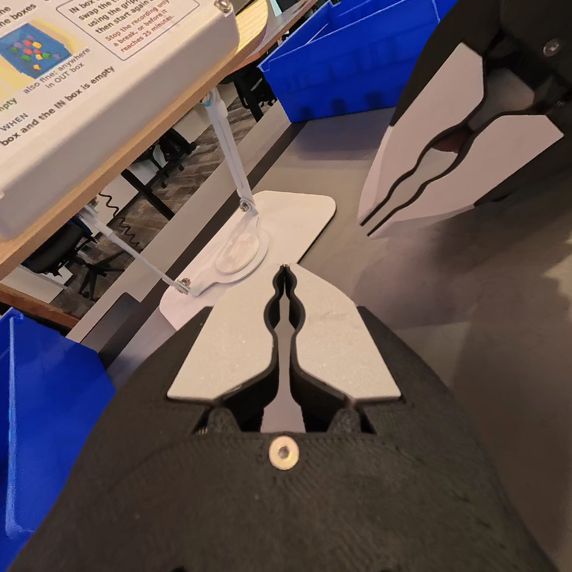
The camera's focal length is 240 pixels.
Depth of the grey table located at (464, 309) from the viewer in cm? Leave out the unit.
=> 15.6
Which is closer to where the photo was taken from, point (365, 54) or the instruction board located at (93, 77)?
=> instruction board located at (93, 77)
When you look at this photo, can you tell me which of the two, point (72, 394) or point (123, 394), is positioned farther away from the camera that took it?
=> point (72, 394)
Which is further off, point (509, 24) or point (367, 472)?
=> point (509, 24)
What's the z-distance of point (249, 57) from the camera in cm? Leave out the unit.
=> 172.0
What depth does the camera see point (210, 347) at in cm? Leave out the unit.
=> 7.7
